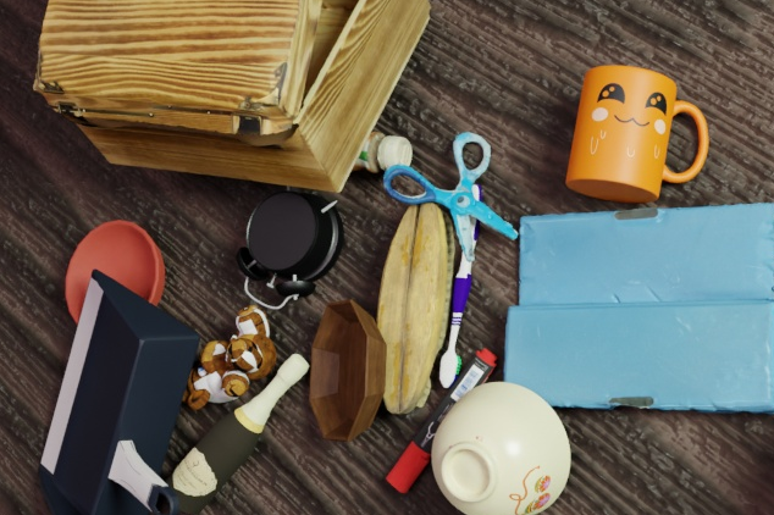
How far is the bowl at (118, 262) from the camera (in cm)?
115.9
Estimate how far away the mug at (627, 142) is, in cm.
93.4
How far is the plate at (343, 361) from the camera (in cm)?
100.1
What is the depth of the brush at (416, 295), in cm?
100.5
